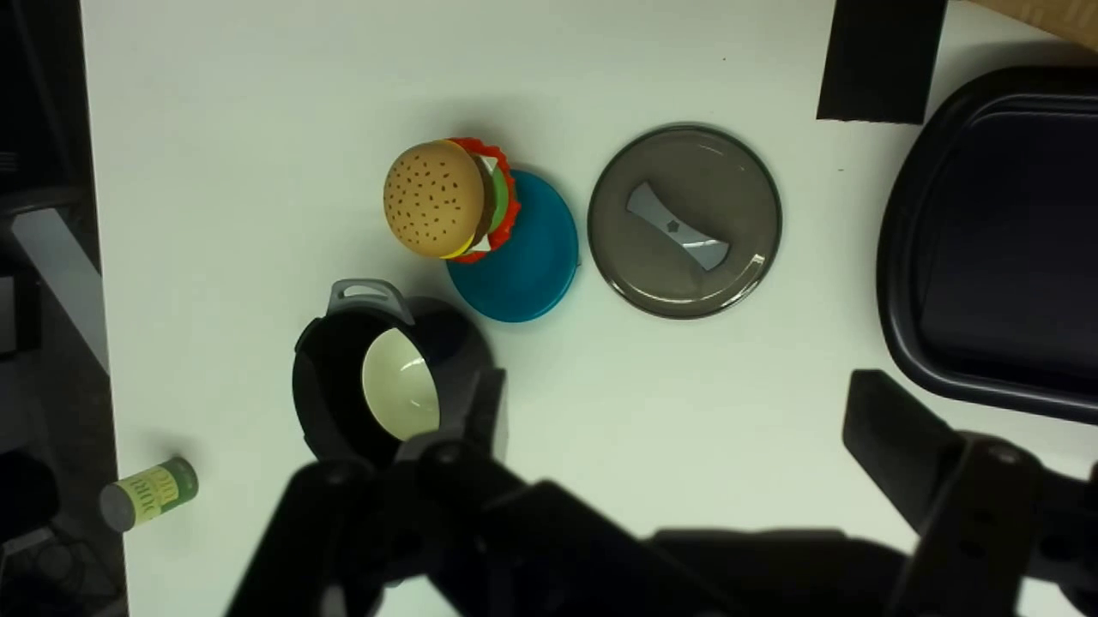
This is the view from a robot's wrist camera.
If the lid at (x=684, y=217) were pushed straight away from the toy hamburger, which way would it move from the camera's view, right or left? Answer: right
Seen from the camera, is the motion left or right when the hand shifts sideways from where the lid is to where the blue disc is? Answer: left
